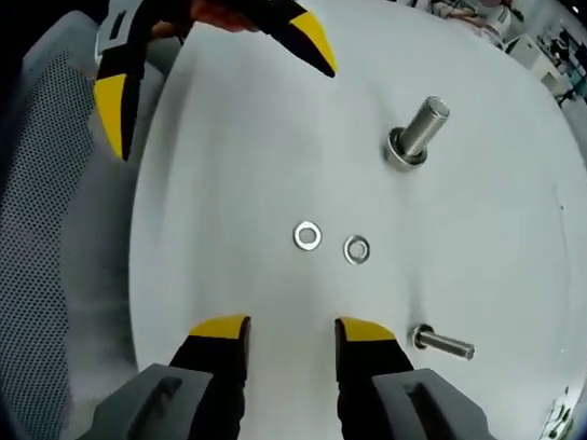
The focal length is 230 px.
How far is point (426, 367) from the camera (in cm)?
12.7
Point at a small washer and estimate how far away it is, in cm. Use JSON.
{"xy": [308, 225], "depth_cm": 15.9}
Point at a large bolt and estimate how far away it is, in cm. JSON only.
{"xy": [424, 338], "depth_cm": 12.1}
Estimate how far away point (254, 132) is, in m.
0.181
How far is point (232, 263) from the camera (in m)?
0.154
